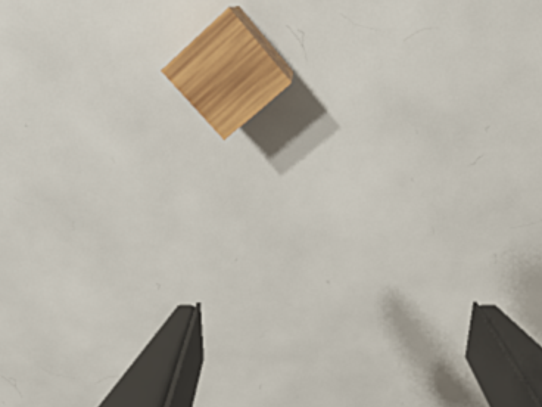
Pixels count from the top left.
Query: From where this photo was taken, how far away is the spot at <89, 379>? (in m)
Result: Looks like 0.320 metres.
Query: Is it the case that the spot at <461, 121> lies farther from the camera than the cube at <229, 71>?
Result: Yes
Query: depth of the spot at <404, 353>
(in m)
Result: 0.303 metres, roughly.
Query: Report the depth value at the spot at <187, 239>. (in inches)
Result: Its depth is about 11.2 inches.
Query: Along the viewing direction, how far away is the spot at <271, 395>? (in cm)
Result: The camera is 31.8 centimetres from the spot at <271, 395>.
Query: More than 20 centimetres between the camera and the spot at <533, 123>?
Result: Yes
